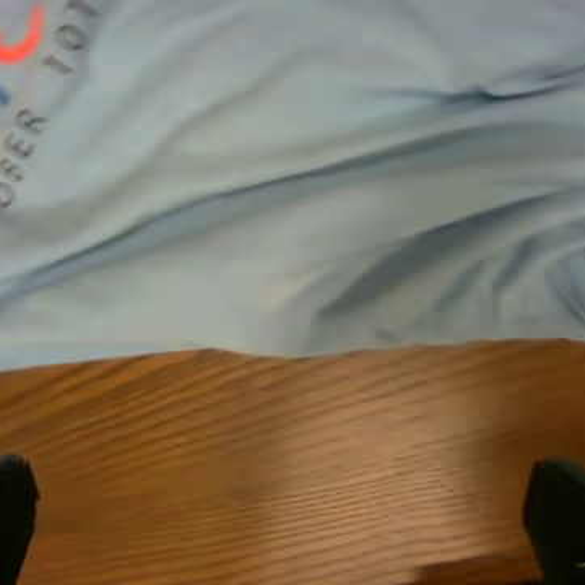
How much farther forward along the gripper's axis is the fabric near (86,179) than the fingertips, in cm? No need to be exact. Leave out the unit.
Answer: 23
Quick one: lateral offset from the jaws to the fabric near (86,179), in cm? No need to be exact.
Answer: left by 11
